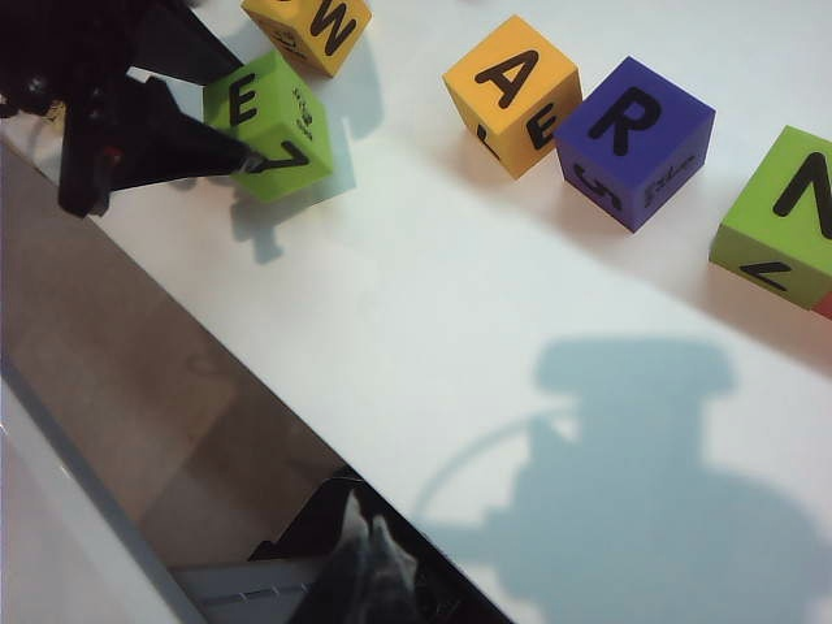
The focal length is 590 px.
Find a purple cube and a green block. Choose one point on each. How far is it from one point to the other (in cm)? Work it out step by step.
Purple cube: at (633, 142), depth ≈ 27.0 cm
Green block: at (261, 104), depth ≈ 31.2 cm
Difference across the image ≈ 18.3 cm
Depth difference = 31.2 − 27.0 = 4.2 cm
Distance = √(difference across the image² + depth difference²) = √(18.3² + 4.2²) = 18.8 cm
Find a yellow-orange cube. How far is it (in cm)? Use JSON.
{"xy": [515, 85], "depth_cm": 29.7}
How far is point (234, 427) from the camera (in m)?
1.386
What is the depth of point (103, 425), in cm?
151.9
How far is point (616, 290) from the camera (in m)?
0.306
